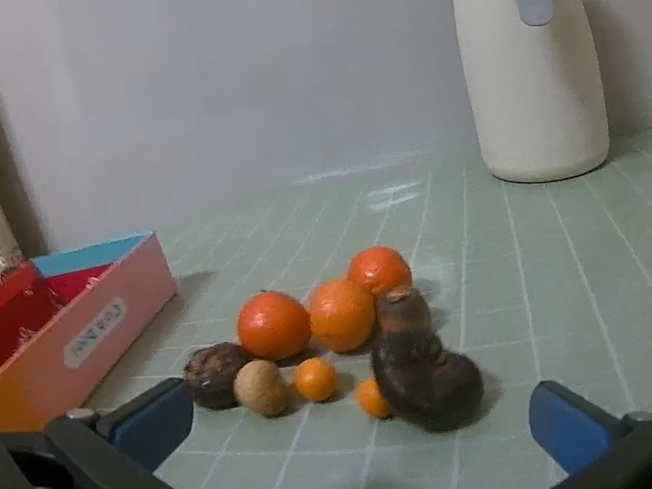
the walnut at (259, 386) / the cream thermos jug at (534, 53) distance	13.1 inches.
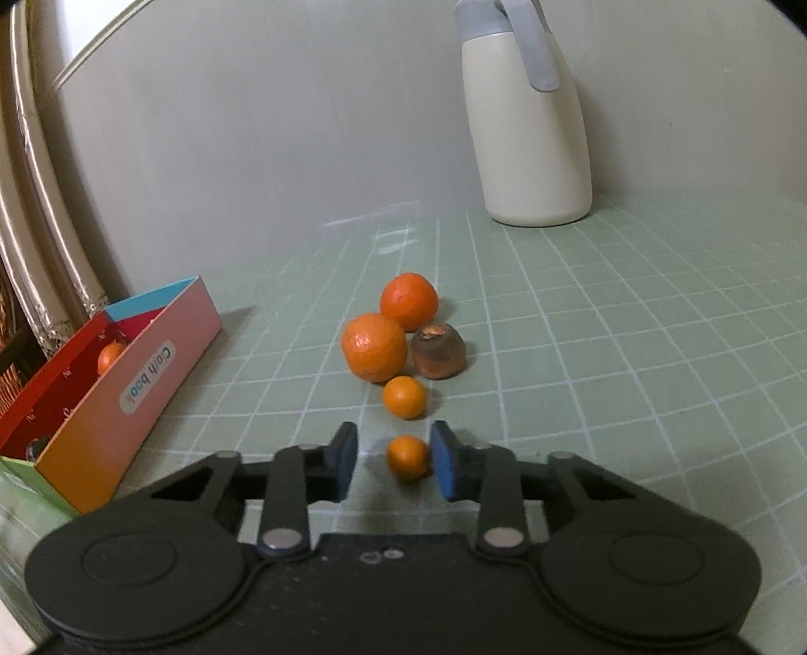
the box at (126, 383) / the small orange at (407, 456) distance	7.8 inches.
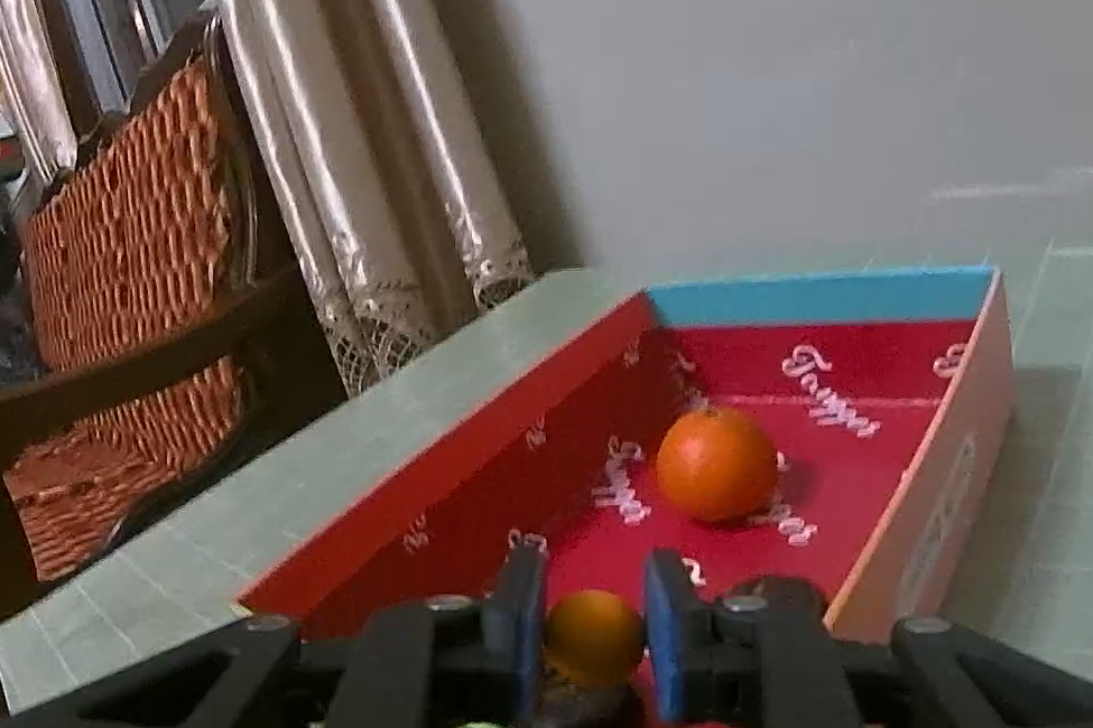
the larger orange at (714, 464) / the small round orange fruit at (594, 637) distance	6.2 inches.
